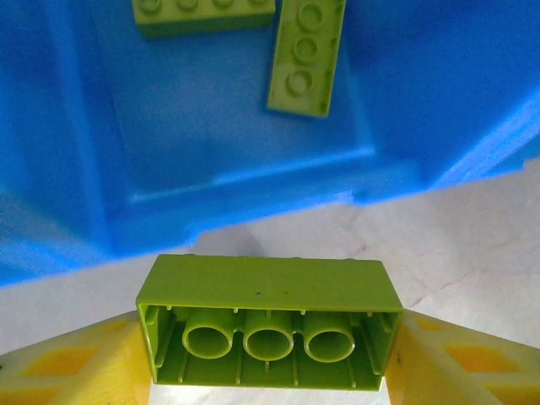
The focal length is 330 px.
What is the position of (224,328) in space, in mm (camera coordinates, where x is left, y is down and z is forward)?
(10, 31, 83)

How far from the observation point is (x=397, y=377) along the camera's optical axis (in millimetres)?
77

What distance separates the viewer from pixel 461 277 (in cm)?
21.8

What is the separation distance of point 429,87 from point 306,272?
9.1 cm

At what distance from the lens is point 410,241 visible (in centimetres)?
20.8

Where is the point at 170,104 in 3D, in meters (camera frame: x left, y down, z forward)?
(0.048, -0.051, 0.169)

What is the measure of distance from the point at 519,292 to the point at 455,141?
0.575 ft

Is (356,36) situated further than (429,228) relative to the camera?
No

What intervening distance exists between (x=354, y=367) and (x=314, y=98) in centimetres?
12.8

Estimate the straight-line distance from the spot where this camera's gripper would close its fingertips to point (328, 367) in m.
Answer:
0.020

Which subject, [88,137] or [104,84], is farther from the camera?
[104,84]

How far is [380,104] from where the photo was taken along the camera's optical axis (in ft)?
0.536

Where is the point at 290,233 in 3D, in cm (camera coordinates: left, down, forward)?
(-1.5, 1.7, 19.3)

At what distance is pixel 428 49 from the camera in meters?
0.123

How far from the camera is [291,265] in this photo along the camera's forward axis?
92mm

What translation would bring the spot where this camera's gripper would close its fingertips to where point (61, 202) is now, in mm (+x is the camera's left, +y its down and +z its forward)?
(59, -35, 2)

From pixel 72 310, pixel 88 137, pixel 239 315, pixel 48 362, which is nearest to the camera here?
pixel 48 362

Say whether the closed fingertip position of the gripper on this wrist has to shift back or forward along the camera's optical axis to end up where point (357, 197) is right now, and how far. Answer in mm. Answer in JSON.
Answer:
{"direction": "forward", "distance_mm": 46}

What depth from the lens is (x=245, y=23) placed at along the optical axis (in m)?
0.162

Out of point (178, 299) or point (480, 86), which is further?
point (480, 86)

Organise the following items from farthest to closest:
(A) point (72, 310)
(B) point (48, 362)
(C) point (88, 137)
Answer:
(A) point (72, 310), (C) point (88, 137), (B) point (48, 362)

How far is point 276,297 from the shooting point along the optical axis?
0.266 ft

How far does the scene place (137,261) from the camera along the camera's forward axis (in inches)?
7.07

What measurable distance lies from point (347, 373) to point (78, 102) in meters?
0.126

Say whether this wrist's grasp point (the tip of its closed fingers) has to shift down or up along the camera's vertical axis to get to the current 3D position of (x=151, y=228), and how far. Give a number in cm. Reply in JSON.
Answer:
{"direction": "up", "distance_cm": 2.6}

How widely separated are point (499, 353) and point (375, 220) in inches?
5.46

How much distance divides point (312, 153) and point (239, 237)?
62mm
